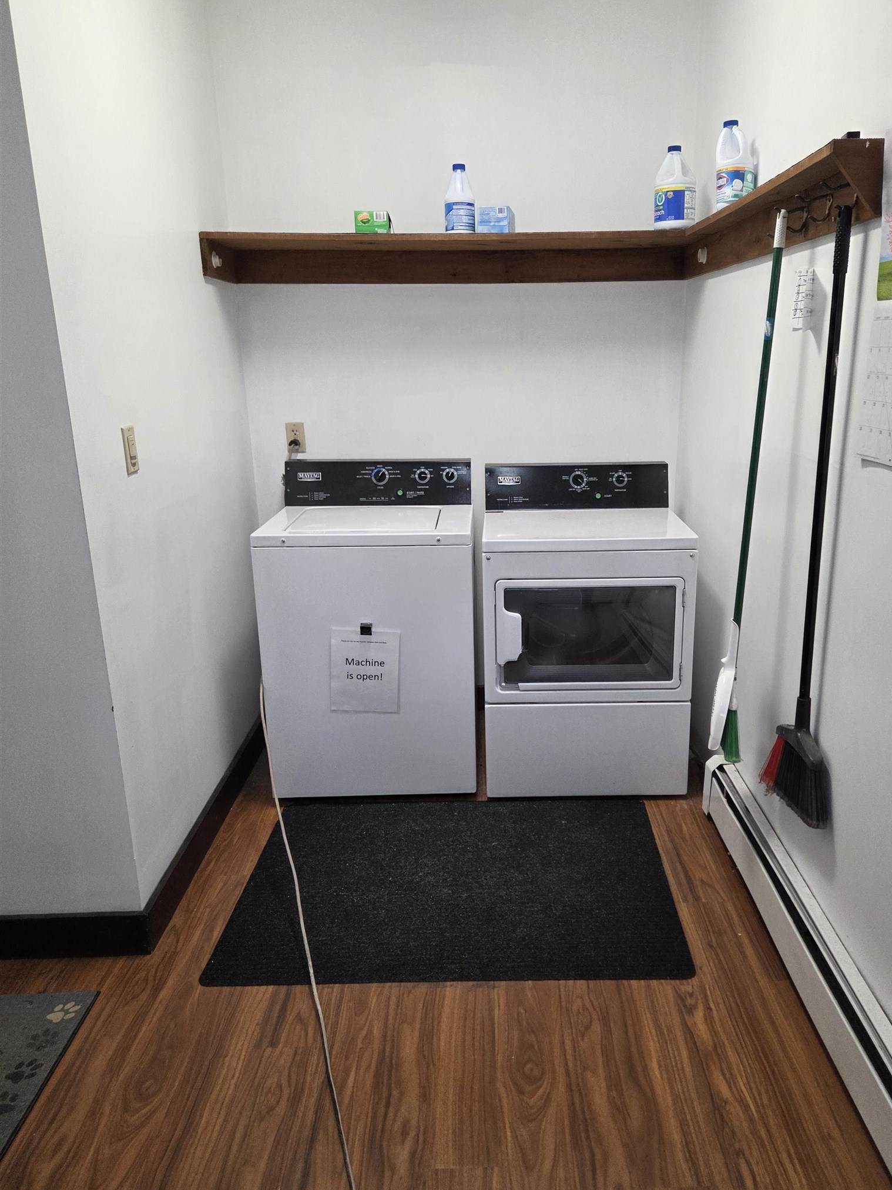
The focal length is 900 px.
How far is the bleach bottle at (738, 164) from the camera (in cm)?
258.7
